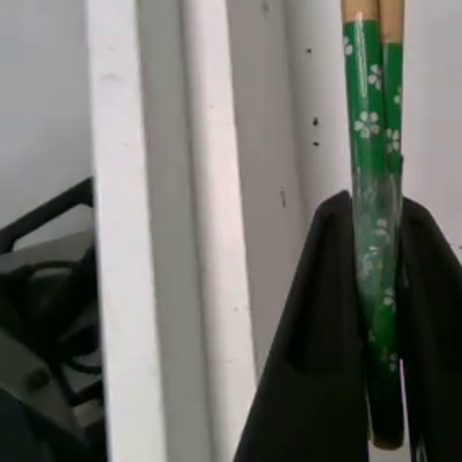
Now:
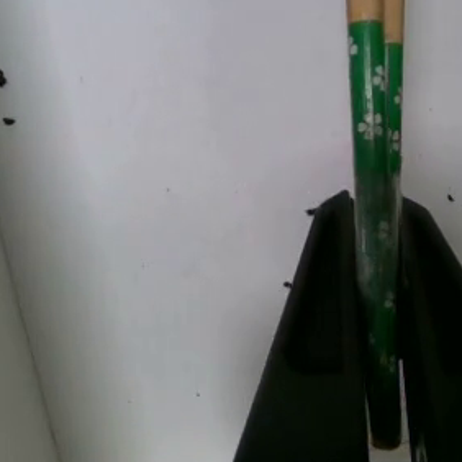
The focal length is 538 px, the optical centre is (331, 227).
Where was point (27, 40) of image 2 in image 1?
[326, 103]
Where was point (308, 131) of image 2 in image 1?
out of view
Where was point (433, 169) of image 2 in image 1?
out of view
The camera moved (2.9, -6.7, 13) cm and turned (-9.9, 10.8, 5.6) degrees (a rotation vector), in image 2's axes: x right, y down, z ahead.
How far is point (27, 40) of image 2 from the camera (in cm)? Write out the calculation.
Match in image 1: (326, 103)
Lens distortion: small
With the camera's turn undone = (326, 103) rotated by (9.9, -10.8, -5.6) degrees = (202, 2)
Parallax in x = 202 - 27 = 175 px
Pixels from centre = 202 - 331 = -129 px
Depth = (focal length × move right - pixels from centre × move ahead) / parallax = (538 × 2.9 - (-129) × 13) / 175 = (1560.2 - (-1677)) / 175 = 3237.2 / 175 = 18.5 cm
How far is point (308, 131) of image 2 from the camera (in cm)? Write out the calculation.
Match in image 1: out of view, so can't triangulate
Estimated depth ≈ 19.1 cm
